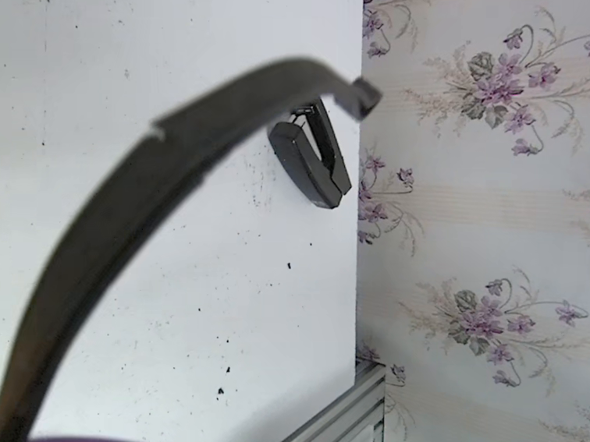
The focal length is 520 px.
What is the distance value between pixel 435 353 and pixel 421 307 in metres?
0.054

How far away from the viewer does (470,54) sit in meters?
0.595

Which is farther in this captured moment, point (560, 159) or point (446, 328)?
point (446, 328)

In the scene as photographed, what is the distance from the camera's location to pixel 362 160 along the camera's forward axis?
26.73 inches

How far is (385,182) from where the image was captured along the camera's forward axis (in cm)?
66.9

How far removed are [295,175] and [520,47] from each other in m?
0.254

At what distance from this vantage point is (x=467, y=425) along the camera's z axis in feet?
2.189

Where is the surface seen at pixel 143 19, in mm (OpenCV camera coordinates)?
(-100, -123, 335)

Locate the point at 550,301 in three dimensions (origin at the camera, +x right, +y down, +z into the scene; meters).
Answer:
(0.246, 0.078, 0.595)

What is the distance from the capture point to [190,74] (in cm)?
37.4

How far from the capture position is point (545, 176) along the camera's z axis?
579mm

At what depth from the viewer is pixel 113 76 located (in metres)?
0.320

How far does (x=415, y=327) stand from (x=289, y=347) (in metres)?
0.217

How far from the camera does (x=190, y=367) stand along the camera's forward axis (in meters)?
0.405

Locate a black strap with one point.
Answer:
(126,215)

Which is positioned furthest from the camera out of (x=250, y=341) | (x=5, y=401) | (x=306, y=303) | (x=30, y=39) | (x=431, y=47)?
(x=431, y=47)

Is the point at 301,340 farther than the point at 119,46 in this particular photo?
Yes

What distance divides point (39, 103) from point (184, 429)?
10.35 inches
